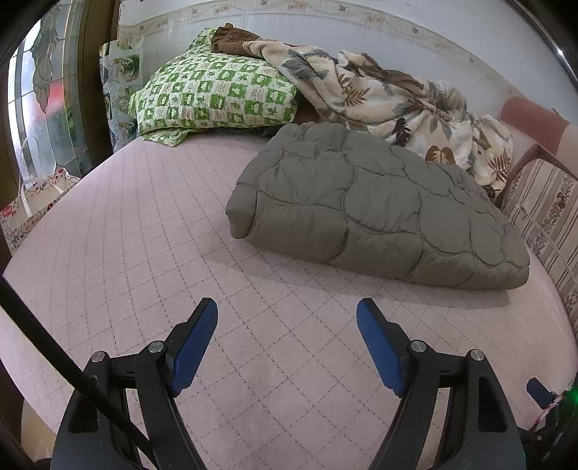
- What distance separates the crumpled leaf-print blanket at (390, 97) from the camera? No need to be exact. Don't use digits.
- Fifty-one centimetres
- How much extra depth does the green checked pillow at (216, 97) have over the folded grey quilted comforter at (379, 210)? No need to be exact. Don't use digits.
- Twenty-three centimetres
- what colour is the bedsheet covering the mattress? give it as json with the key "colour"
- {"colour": "pale pink"}
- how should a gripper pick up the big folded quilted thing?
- pinch a thick folded edge, lift slowly
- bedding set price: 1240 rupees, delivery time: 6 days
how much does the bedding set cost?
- the bedding set costs 1240 rupees.
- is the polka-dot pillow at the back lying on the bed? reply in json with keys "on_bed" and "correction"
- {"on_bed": true, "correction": "the pillow is checked, not polka-dot"}
